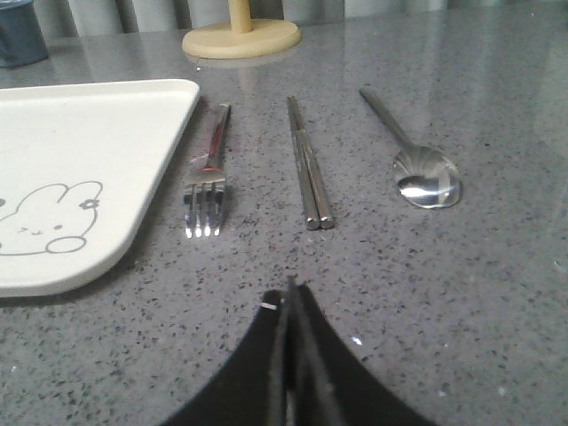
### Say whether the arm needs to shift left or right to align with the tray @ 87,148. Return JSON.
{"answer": "left"}

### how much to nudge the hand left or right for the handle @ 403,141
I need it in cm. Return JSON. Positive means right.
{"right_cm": 8}

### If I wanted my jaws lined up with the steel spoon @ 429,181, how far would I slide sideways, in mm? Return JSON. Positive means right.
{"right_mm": 80}

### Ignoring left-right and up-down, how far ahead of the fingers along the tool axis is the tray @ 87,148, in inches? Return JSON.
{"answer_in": 9}

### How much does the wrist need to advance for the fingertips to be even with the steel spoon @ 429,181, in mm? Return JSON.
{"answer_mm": 142}

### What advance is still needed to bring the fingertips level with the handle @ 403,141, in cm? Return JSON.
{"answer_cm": 19}

